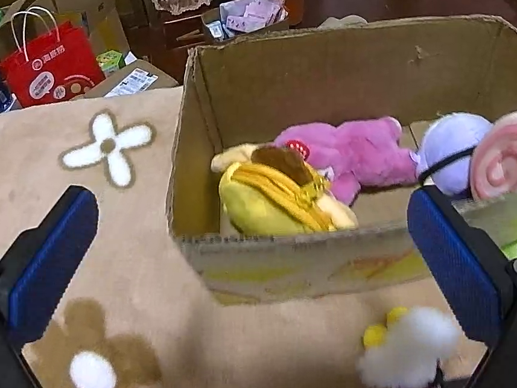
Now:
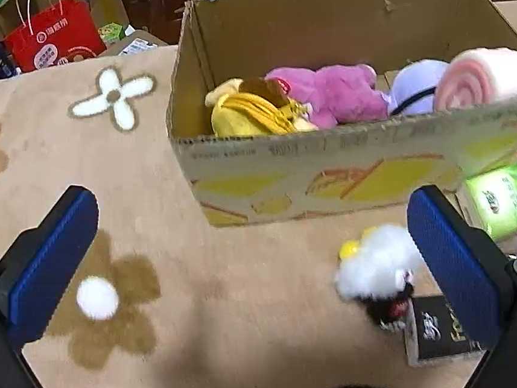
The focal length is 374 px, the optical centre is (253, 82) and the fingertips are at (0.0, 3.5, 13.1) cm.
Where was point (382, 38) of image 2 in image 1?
[410, 89]
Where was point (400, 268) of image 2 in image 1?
[432, 356]
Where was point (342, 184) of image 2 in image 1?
[371, 268]
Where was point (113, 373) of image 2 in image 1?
out of view
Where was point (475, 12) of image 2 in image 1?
[515, 60]
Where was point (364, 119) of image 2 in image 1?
[390, 182]
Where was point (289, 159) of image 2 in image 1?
[314, 253]
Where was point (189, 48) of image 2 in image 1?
[193, 108]
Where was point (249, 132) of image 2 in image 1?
[264, 212]
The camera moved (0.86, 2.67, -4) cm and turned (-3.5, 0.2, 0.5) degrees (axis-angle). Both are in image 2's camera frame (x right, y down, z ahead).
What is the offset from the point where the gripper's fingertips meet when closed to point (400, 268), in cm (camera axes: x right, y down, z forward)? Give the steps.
Match in image 1: (432, 356)
Lens distortion: too large to triangulate
Depth ≈ 18.7 cm
Right of the camera ≈ 8.7 cm
Down from the camera ≈ 10.9 cm
From the fingertips = (right, down, depth) - fingertips = (8.7, 10.9, 18.7) - (0.0, 3.5, 13.1) = (8.7, 7.4, 5.6) cm
If I closed now, would that point be between the fingertips? no
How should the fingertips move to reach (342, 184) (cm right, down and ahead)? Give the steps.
Match in image 1: (371, 268)
Lens distortion: too large to triangulate
Depth ≈ 22.9 cm
Right of the camera ≈ 5.8 cm
Down from the camera ≈ 6.6 cm
From the fingertips = (right, down, depth) - fingertips = (5.8, 6.6, 22.9) - (0.0, 3.5, 13.1) = (5.8, 3.1, 9.8) cm
If I closed now, would that point be between the fingertips? no
